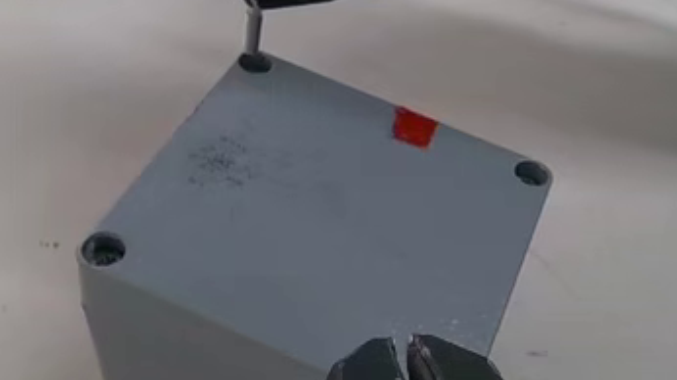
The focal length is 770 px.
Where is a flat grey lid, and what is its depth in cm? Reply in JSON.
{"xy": [292, 194], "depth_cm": 15.0}
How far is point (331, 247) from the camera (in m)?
0.143
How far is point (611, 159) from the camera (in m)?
0.250
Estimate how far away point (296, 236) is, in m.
0.144
